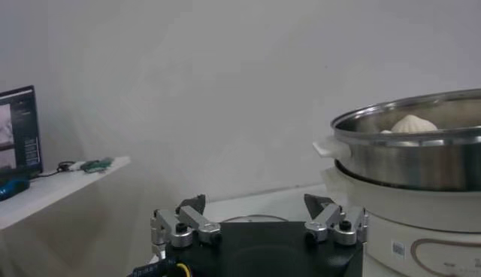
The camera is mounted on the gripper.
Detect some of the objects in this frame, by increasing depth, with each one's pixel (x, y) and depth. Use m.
1. white steamed bun: [409, 123], 0.443 m
2. blue computer mouse: [13, 187], 0.484 m
3. round plate: [252, 217], 0.626 m

